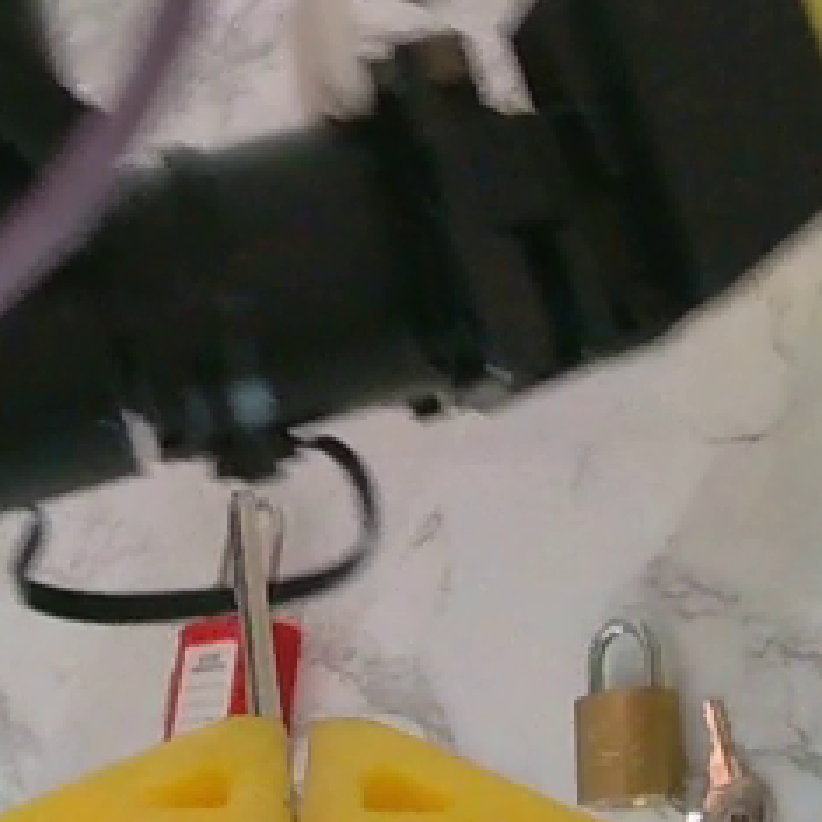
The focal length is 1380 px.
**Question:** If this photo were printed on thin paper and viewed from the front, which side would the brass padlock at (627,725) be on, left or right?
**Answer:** right

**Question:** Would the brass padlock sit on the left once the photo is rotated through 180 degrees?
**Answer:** yes

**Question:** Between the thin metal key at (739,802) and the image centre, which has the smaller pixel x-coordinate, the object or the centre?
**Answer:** the centre

